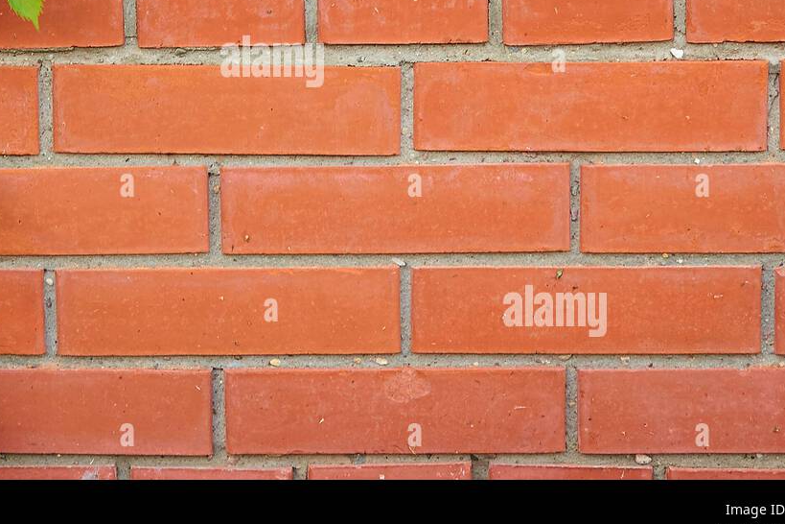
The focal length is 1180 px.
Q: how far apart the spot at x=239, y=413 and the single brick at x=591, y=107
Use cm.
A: 34.0 cm
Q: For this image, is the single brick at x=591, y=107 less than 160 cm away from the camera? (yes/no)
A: yes
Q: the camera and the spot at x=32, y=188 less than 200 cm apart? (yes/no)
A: yes
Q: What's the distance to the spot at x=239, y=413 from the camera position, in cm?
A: 87.1 cm
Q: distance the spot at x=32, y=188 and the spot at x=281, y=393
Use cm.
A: 23.6 cm
